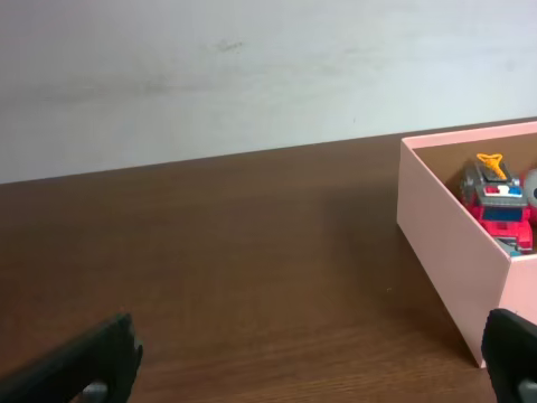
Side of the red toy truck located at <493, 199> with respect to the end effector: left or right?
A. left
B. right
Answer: B. right
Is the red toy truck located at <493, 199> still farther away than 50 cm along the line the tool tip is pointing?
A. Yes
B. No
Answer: B. No
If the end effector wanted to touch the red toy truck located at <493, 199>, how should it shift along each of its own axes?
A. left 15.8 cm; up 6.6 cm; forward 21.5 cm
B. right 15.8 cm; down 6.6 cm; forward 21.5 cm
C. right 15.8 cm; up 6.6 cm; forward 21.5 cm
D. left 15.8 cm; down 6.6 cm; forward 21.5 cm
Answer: B. right 15.8 cm; down 6.6 cm; forward 21.5 cm
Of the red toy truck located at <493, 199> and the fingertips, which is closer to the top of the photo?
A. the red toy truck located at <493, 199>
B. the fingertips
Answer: A. the red toy truck located at <493, 199>
